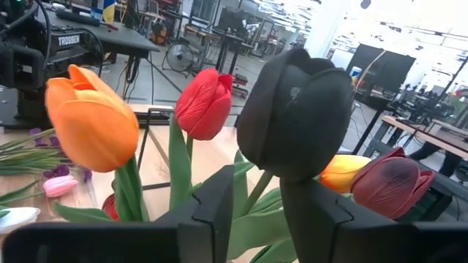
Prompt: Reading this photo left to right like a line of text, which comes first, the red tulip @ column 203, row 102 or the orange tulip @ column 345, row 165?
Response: The red tulip

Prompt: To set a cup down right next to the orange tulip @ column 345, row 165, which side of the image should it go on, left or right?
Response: Right

